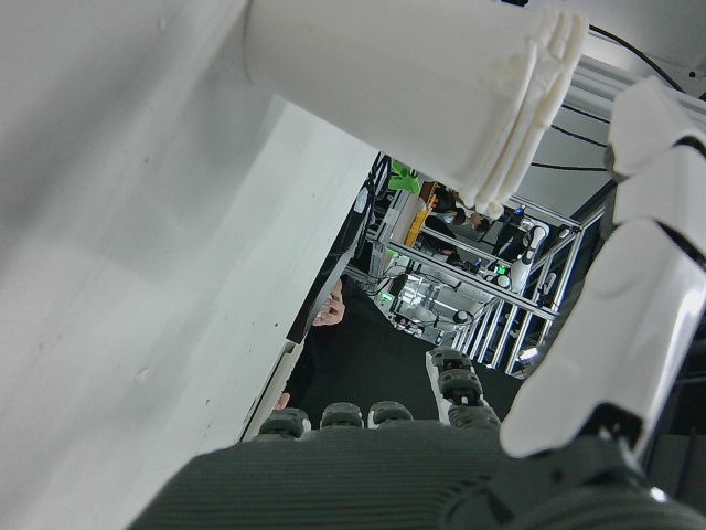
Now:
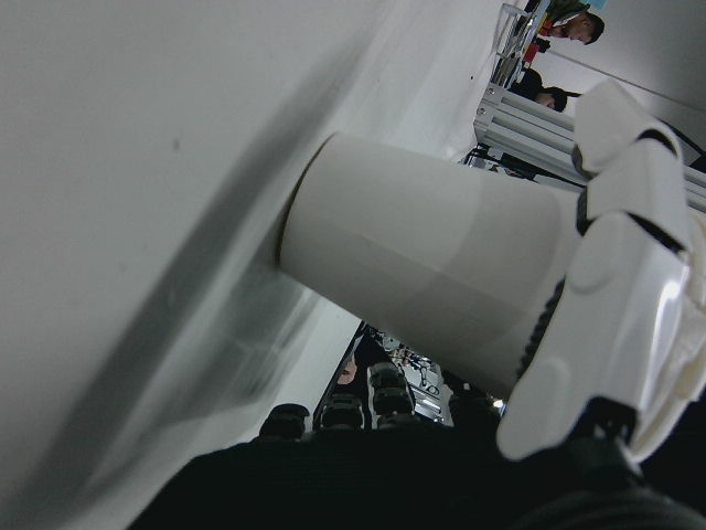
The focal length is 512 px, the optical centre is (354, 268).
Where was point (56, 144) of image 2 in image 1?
out of view
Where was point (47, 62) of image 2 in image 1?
out of view
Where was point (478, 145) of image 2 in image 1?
hidden
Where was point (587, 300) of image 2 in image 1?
moved
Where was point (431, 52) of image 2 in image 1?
out of view
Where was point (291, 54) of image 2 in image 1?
out of view
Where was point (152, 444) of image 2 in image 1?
[151, 186]
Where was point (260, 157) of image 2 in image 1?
out of view
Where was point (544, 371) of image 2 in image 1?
on the gripper
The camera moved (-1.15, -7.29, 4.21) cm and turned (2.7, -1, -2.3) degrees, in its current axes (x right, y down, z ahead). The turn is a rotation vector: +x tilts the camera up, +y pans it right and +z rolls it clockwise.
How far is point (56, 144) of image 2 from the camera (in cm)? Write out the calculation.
Same point in image 1: out of view, so can't triangulate
Depth ≈ 6.5 cm
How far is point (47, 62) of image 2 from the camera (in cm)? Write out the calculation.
Same point in image 1: out of view, so can't triangulate
Depth ≈ 5.9 cm
